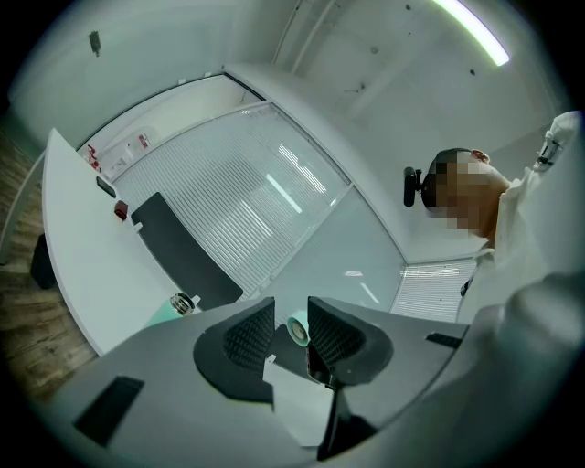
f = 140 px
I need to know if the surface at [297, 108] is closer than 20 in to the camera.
No.
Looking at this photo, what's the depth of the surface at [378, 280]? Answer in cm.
Roughly 124.0 cm.
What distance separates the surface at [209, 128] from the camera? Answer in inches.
I'd estimate 34.5 in.
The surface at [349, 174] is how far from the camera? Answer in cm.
About 134.5 cm.
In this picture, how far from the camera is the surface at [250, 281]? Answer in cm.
About 79.4 cm.
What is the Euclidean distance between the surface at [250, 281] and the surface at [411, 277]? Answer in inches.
I'd say 71.2 in.
